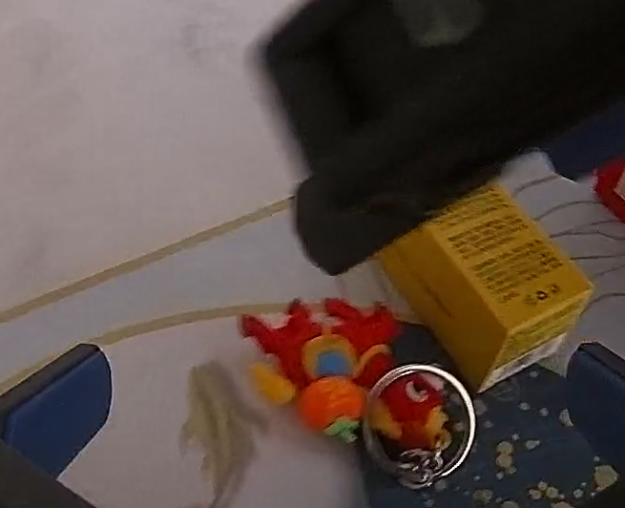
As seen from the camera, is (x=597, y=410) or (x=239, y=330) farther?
(x=239, y=330)

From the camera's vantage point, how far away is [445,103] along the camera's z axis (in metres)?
0.075

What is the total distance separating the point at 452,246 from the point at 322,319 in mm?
36

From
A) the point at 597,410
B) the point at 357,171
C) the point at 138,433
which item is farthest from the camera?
the point at 138,433

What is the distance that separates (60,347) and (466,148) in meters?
0.121

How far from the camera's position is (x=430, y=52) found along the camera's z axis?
0.250 ft

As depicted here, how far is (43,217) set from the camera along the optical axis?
0.626 ft

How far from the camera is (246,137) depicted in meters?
0.220

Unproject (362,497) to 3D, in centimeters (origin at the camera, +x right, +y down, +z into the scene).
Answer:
(1.0, 5.2, 14.8)

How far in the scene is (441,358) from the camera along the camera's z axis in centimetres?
17.3

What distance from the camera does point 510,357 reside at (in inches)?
6.45

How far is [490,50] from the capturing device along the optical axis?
0.070 meters

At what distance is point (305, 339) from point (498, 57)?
10.5 centimetres

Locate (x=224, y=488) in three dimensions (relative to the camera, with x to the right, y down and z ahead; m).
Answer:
(-0.019, 0.050, 0.146)

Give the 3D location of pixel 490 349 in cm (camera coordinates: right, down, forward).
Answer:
(4.1, 2.3, 16.1)

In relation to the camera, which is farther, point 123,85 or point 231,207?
point 123,85

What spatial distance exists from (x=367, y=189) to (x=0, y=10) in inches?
9.16

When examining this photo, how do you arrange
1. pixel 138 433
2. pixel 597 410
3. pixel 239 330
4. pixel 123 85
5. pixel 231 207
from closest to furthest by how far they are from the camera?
pixel 597 410, pixel 138 433, pixel 239 330, pixel 231 207, pixel 123 85

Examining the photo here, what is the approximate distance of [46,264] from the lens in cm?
18.1

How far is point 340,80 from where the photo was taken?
0.089 metres

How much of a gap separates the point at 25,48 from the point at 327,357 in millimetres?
168

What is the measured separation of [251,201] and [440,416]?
83 mm

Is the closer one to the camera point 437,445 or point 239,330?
point 437,445
